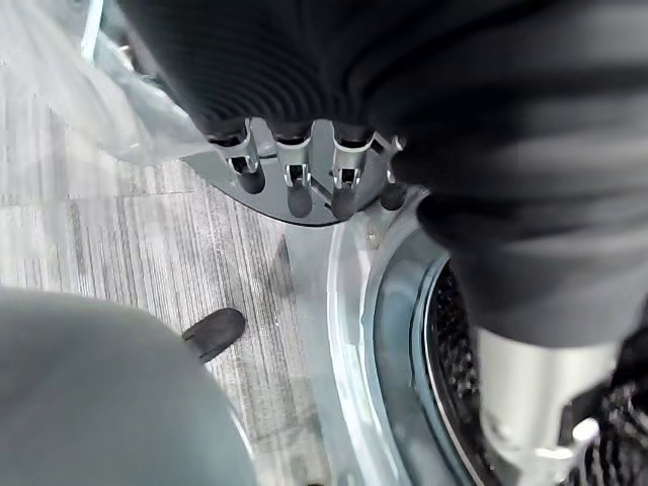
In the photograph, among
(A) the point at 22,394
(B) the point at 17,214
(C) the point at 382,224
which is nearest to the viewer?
(A) the point at 22,394

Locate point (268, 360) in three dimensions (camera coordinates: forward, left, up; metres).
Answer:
(0.569, 0.112, -0.181)

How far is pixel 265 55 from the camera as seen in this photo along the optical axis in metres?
0.06

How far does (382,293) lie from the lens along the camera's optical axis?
1.014 feet

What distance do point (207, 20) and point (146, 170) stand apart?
60.9cm

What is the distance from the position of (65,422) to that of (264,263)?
476mm

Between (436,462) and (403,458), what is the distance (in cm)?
3.3

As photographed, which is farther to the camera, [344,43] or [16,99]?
[16,99]

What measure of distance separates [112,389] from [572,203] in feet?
0.60

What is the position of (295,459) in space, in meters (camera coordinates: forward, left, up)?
(0.548, 0.062, -0.345)

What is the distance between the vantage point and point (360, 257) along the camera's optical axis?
0.32 meters

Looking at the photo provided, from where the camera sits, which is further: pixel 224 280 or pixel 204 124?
pixel 224 280

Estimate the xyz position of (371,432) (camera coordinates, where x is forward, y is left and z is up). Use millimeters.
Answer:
(354, -45, -193)

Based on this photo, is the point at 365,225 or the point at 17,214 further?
the point at 17,214

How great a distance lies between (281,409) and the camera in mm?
559

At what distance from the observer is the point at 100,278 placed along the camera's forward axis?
0.51 metres

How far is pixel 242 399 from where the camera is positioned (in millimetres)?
543

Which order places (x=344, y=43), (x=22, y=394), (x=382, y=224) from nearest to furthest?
1. (x=344, y=43)
2. (x=22, y=394)
3. (x=382, y=224)

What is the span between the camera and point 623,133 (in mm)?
44

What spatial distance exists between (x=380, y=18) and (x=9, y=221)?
67.4 cm

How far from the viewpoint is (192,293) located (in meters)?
0.55

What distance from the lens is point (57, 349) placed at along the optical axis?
14.7 cm

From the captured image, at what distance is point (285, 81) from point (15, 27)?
0.28 meters
